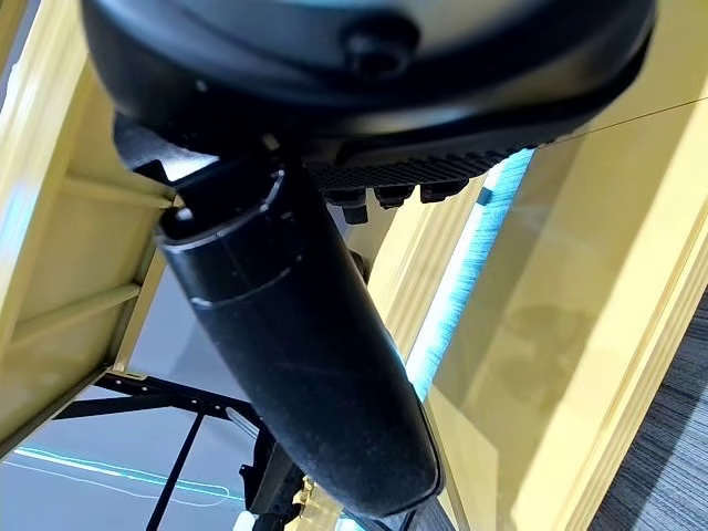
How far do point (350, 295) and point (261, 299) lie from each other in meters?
0.018

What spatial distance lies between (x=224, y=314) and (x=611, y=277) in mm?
647

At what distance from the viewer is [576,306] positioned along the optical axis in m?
0.578

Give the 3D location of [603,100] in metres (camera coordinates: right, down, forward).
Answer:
(0.040, -0.028, 0.054)

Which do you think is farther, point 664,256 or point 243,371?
point 664,256

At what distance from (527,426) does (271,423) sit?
64.2 centimetres

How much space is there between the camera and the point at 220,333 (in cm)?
6.8

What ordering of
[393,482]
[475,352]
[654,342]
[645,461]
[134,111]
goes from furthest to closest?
[475,352] → [645,461] → [654,342] → [393,482] → [134,111]

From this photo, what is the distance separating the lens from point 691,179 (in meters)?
0.482

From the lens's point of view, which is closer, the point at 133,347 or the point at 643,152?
the point at 643,152

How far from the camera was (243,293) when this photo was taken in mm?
62

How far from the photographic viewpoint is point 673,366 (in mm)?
580

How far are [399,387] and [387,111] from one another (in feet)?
0.188

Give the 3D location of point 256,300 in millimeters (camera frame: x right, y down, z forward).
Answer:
(-18, 5, 63)

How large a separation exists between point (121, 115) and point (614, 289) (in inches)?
25.64

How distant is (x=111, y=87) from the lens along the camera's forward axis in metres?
0.061

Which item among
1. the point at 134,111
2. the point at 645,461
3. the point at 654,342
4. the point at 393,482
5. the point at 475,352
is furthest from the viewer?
the point at 475,352

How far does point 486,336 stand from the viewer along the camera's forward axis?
2.491ft

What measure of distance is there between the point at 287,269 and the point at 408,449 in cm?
5.2

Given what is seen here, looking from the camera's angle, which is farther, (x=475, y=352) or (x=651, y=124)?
(x=475, y=352)

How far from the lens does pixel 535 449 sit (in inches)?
21.69

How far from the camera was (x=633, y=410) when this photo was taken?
0.456m

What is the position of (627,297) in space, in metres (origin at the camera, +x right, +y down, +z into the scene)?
(0.412, 0.037, 0.505)
